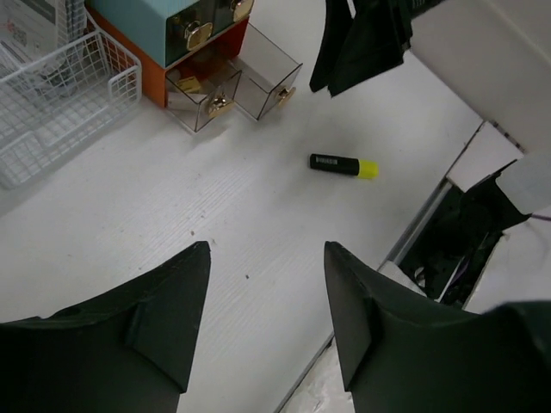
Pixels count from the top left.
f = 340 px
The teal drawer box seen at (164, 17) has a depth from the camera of 32.4 cm.
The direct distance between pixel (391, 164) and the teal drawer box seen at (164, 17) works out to 38.3 cm.
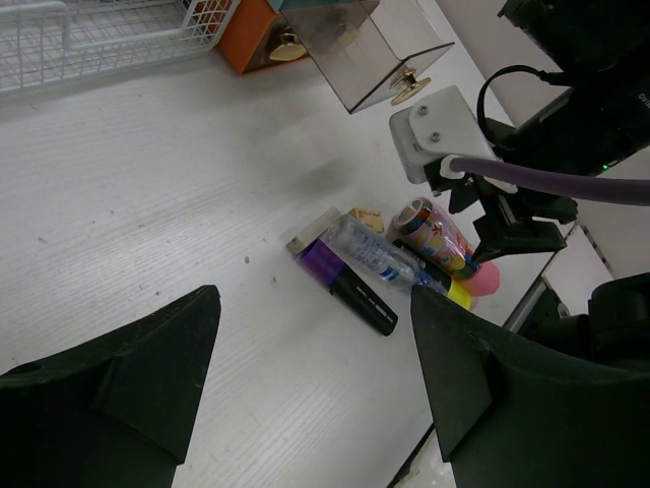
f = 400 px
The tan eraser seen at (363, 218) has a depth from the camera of 37.6 cm.
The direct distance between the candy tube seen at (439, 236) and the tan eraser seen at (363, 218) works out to 7.8 cm.
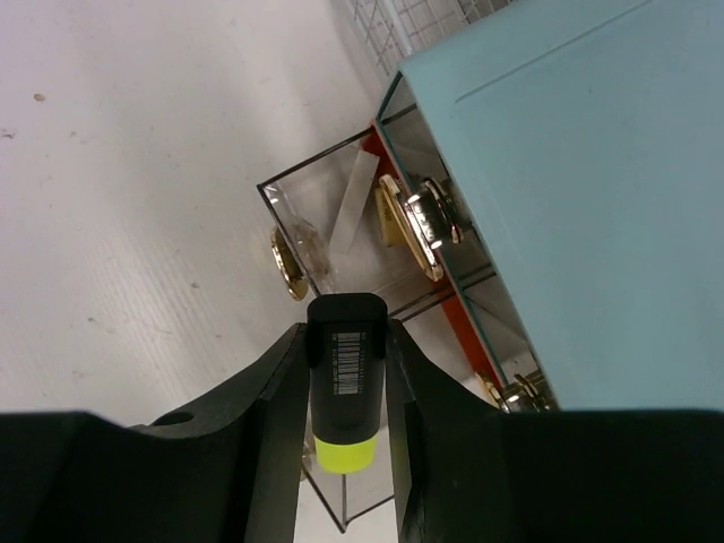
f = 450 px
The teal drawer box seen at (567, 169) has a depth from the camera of 11.7 cm.
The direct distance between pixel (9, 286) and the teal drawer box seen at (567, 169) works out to 29.0 cm.
